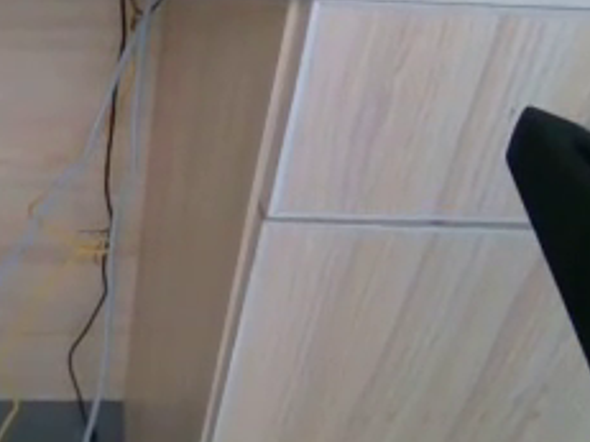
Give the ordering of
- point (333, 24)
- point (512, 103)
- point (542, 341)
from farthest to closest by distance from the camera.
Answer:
point (542, 341), point (512, 103), point (333, 24)

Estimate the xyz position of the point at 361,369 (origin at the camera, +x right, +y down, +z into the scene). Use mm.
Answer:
(42, 99, 585)

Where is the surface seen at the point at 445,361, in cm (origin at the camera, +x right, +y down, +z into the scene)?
(9.9, 9.5, 60.1)

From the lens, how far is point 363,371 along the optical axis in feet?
1.925

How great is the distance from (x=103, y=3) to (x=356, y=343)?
46.0 cm

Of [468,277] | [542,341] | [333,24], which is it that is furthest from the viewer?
[542,341]

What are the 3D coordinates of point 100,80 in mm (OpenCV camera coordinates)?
(-212, -154, 890)

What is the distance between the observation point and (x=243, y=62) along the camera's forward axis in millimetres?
484

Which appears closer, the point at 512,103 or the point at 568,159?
the point at 568,159

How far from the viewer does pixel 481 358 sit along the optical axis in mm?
608

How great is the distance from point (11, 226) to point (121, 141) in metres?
0.201

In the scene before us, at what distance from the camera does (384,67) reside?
0.422 metres

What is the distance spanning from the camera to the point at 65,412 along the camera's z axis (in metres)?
1.211

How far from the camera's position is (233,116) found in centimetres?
51.3

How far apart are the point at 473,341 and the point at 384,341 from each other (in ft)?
0.203

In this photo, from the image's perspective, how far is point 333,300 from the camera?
54.0cm

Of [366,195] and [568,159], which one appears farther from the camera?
[366,195]

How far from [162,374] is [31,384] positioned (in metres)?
0.524

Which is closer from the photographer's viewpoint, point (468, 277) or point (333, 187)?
point (333, 187)

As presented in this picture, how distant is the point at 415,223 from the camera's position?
19.90 inches

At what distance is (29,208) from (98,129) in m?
0.154

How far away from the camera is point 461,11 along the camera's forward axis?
0.409 meters
